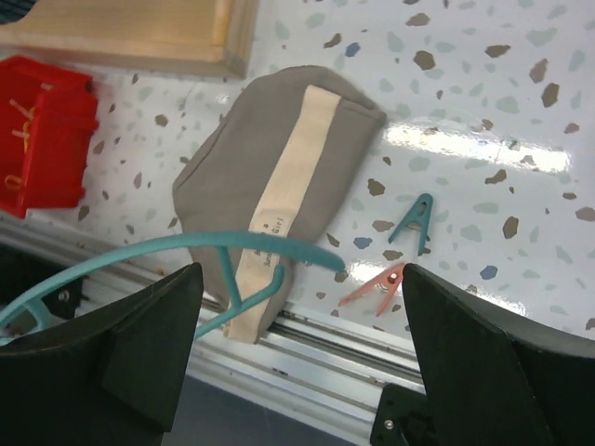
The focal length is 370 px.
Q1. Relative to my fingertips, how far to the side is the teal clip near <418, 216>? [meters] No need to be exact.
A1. Right: 0.11 m

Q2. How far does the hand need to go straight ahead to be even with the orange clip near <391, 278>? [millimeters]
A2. Roughly 115 mm

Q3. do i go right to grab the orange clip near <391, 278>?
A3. Yes

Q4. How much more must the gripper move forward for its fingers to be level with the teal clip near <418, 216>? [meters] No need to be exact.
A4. Roughly 0.15 m

